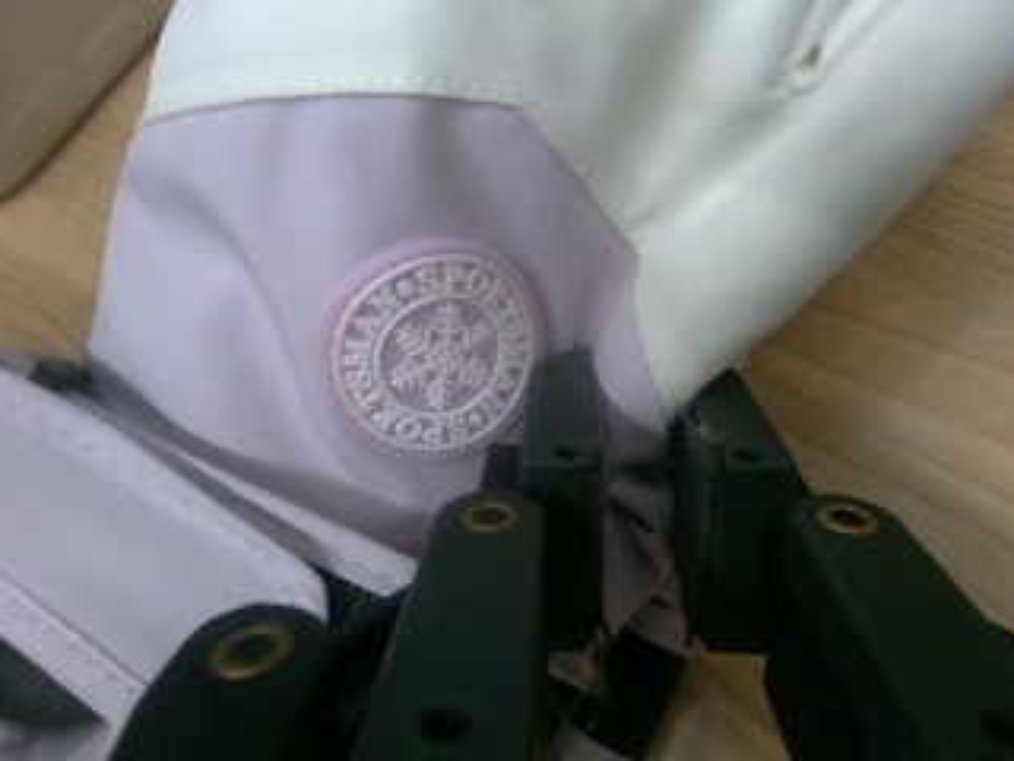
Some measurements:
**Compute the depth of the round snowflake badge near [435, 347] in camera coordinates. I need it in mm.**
Roughly 88 millimeters.

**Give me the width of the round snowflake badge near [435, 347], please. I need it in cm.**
2.6 centimeters wide.

